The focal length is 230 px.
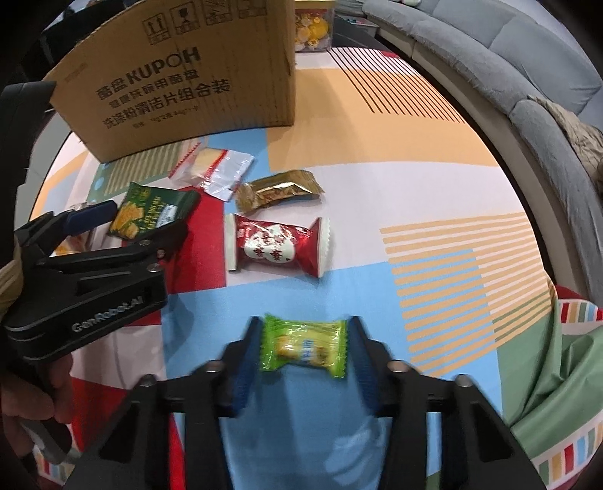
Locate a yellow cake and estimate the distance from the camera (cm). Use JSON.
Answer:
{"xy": [212, 169], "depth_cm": 15.3}

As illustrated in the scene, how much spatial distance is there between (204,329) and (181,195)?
95mm

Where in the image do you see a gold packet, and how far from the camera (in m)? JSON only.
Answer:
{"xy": [280, 188], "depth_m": 0.141}

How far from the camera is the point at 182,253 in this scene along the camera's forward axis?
0.468 ft

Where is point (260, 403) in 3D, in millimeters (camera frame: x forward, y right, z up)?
(111, -25, -81)

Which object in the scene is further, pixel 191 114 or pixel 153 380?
pixel 191 114

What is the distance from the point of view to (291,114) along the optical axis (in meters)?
0.170

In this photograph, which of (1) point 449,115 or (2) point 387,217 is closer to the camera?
(2) point 387,217

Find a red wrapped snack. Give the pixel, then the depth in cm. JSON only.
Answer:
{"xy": [277, 245], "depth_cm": 12.3}

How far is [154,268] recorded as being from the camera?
8.8 centimetres

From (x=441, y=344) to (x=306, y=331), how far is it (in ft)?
0.281

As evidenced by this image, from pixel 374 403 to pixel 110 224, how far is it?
22.1 cm

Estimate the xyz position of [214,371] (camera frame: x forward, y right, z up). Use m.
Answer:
(0.071, -0.032, -0.040)

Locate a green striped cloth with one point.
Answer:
(557, 377)

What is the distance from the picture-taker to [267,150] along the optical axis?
0.172 meters

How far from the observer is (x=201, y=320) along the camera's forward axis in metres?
0.128

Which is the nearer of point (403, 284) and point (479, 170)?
point (403, 284)

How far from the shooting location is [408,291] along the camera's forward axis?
0.435ft

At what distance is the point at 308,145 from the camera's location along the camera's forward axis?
0.173 m

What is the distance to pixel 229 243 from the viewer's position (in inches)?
5.55

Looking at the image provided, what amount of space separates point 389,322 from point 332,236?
0.063 meters

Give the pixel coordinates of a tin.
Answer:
[312,22]

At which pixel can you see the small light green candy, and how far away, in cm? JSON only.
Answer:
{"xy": [303, 345], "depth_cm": 11.3}
